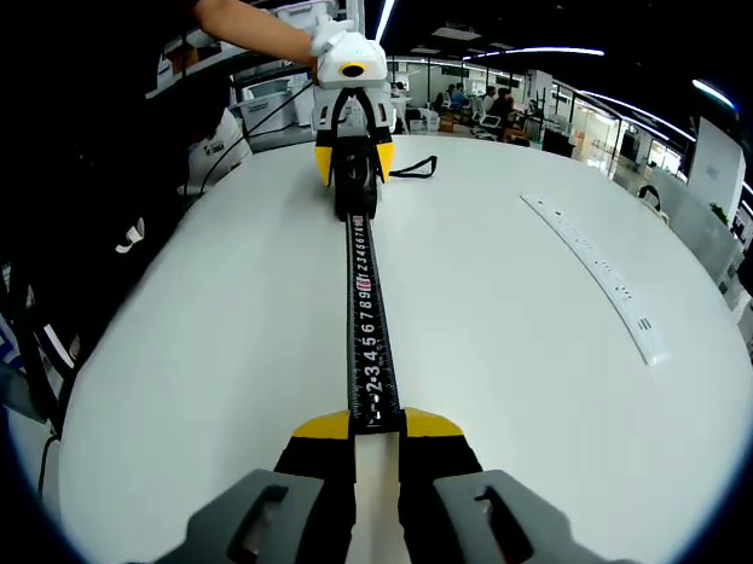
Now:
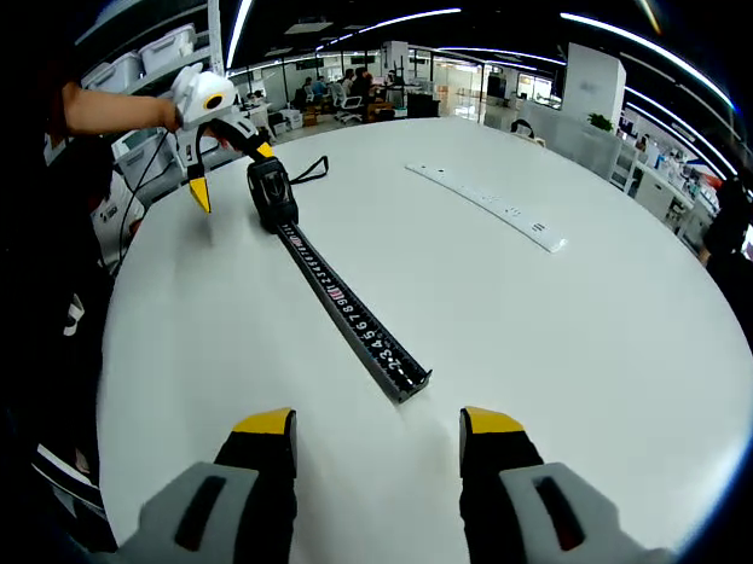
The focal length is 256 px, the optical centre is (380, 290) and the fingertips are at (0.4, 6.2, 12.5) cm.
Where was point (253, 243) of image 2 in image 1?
[319, 223]
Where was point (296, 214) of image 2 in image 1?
[372, 206]
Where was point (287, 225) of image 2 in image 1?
[360, 215]
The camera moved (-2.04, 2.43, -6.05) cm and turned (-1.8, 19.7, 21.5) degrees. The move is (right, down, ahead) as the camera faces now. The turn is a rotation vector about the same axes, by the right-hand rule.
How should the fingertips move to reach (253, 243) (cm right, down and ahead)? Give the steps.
Match in image 1: (319, 223)
Lens distortion: too large to triangulate
Depth by eye ≈ 28.4 cm
Right of the camera ≈ -15.7 cm
Down from the camera ≈ -5.9 cm
From the fingertips = (right, down, depth) - fingertips = (-15.7, -5.9, 28.4) - (0.4, 6.2, 12.5) = (-16.1, -12.1, 15.9) cm
Between the fingers? no
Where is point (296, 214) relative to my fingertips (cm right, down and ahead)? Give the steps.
Match in image 1: (372, 206)
Lens distortion: too large to triangulate
Depth by eye ≈ 29.2 cm
Right of the camera ≈ -10.2 cm
Down from the camera ≈ -9.4 cm
From the fingertips = (right, down, depth) - fingertips = (-10.2, -9.4, 29.2) - (0.4, 6.2, 12.5) = (-10.6, -15.6, 16.7) cm
Between the fingers? no
